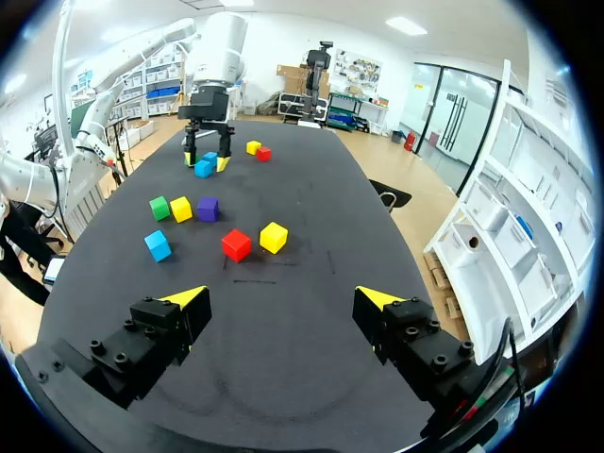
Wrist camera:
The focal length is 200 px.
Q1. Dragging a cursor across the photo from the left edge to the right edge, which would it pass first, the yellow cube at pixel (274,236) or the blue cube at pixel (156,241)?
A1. The blue cube.

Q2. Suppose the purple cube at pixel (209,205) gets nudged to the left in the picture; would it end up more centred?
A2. No.

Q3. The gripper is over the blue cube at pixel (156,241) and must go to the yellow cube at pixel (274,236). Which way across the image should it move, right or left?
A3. Right.

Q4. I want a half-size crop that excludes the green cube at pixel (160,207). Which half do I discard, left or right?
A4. Left.

